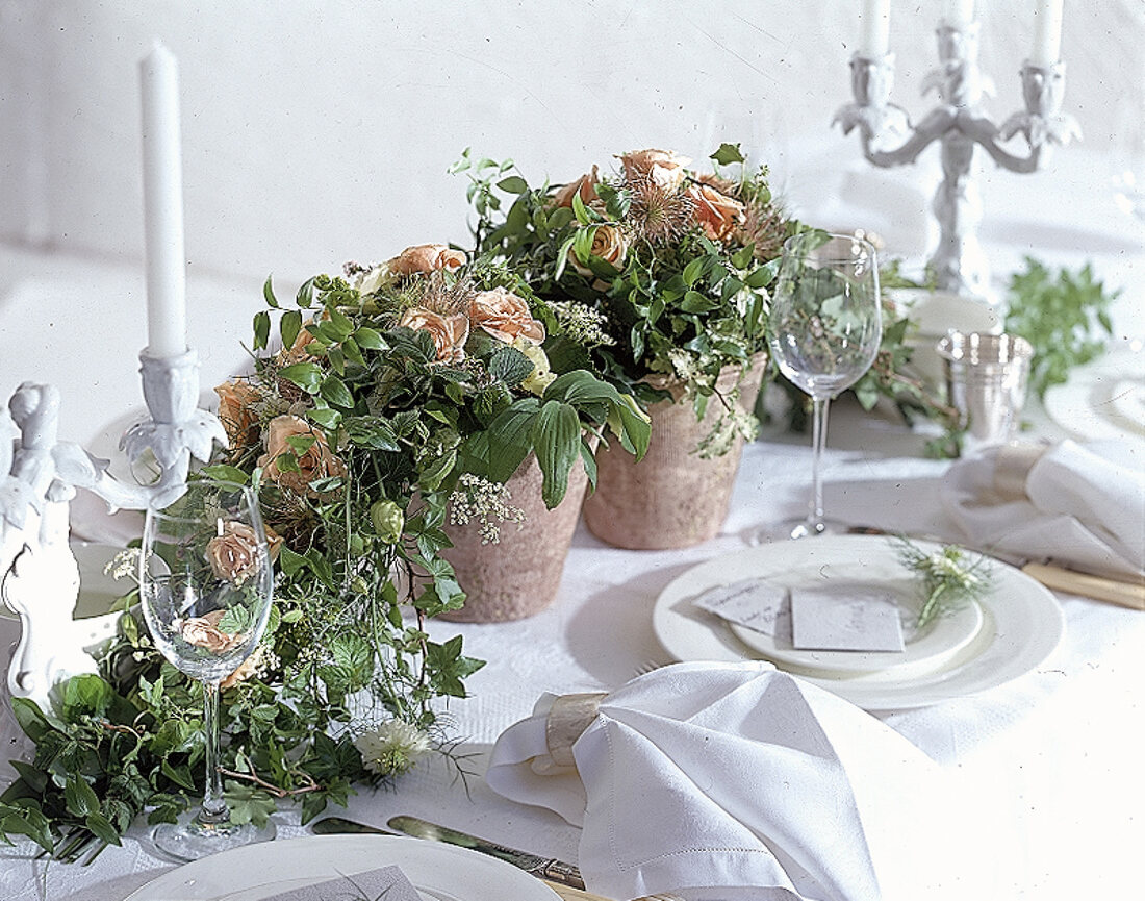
1. Please, the length of the white candle seen at column 162, row 205? [m]
~0.18 m
2. Measured side to side, is the white candle seen at column 162, row 205 larger than 0.009 m? True or false?
true
3. Identify whichever of the wine glass seen at column 205, row 626 and the flower arrangement seen at column 649, row 265 lies farther from the camera.
the flower arrangement
4. Not the length, the width: how wide is the flower arrangement seen at column 649, row 265? [m]
~0.25 m
5. I'm curious how wide the white candlestick holder seen at column 957, row 141 is. [m]
~0.22 m
